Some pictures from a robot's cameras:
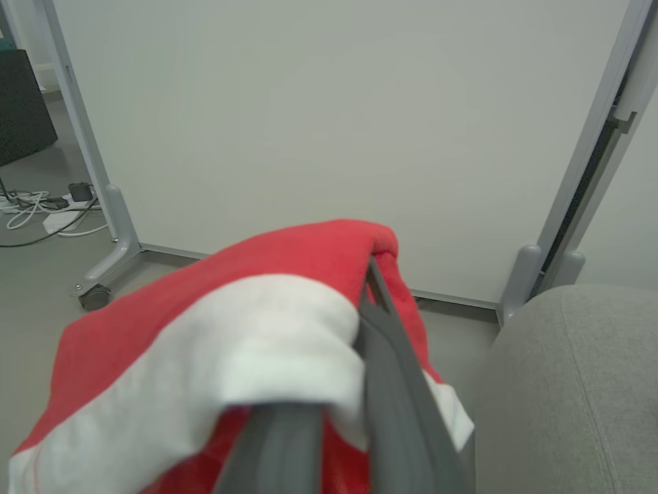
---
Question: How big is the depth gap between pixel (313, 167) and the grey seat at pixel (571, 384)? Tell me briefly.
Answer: 37.1 cm farther.

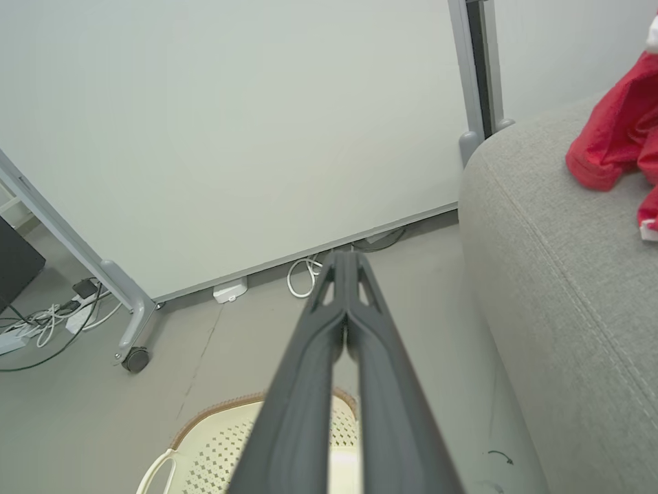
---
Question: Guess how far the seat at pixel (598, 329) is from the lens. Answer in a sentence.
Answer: I'd estimate 19.9 cm.

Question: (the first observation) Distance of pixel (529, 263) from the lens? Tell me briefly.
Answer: 64.1 cm.

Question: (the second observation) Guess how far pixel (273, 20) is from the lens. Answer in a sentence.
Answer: It's 57.5 cm away.

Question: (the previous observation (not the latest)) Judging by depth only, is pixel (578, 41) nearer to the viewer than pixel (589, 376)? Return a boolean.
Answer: false

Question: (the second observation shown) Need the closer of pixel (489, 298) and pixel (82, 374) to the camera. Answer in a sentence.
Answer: I'd say pixel (489, 298).

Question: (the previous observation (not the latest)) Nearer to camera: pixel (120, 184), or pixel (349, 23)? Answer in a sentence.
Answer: Pixel (349, 23) is closer to the camera.

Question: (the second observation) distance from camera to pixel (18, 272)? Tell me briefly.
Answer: 176.9 cm.

